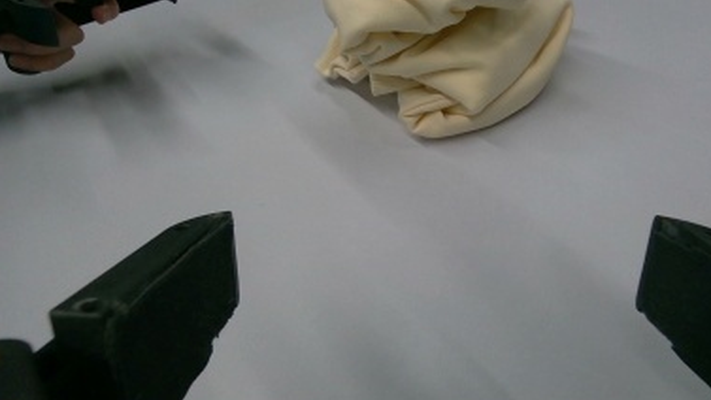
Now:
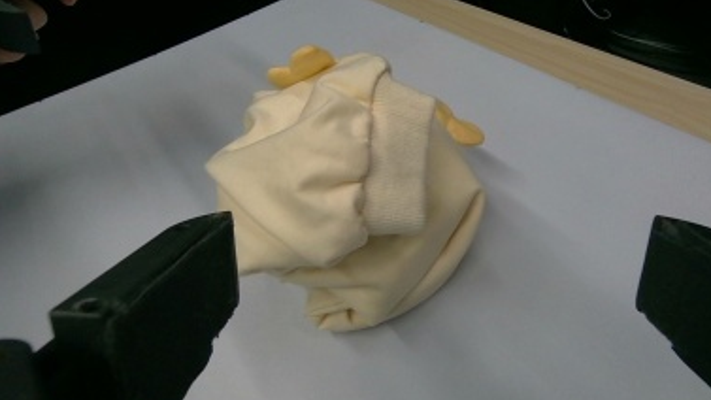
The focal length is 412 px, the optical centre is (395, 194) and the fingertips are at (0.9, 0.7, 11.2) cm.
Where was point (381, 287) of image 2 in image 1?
[485, 67]
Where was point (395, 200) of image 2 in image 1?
out of view
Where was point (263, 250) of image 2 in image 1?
[378, 6]
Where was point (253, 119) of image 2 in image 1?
out of view
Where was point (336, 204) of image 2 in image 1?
out of view
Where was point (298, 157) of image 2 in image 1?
out of view
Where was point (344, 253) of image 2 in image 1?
[461, 5]
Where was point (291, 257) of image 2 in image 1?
[407, 10]
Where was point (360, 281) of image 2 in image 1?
[465, 60]
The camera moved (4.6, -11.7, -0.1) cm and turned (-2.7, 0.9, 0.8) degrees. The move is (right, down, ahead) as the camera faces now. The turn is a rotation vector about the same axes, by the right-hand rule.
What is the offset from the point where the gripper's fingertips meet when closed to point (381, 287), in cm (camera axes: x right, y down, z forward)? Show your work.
In image 1: (485, 67)
Lens distortion: small
Corrected for the turn = (485, 67) rotated by (2.7, -0.9, -0.8) degrees = (478, 45)
Shift in y = 45 - 287 = -242 px
Pixels from centre = 45 - 194 = -149 px
Depth = (focal length * move down - pixels from centre * move ahead) / shift = (412 * (-11.7) - (-149) * (-0.1)) / (-242) = (-4820.4 - 14.9) / (-242) = -4835.3 / (-242) = 20.0 cm
Right of the camera = (x - centre x) * depth / focal length = (381 - 395) * 20.0 / 412 = -0.7 cm
Down from the camera = (y - centre y) * depth / focal length = (287 - 194) * 20.0 / 412 = 4.5 cm
Offset = (right, down, depth) - fingertips = (-0.7, 4.5, 20.0) - (0.9, 0.7, 11.2) = (-1.6, 3.8, 8.8) cm
Between the fingers? no
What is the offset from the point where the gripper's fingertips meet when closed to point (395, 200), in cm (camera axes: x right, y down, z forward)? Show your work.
In image 1: out of view, so can't triangulate
Estimated depth ~ 17.9 cm
Right of the camera = (x - centre x) * depth / focal length = (395 - 395) * 17.9 / 412 = 0.0 cm
Down from the camera = (y - centre y) * depth / focal length = (200 - 194) * 17.9 / 412 = 0.3 cm
Offset = (right, down, depth) - fingertips = (0.0, 0.3, 17.9) - (0.9, 0.7, 11.2) = (-0.9, -0.4, 6.7) cm
Between the fingers? no
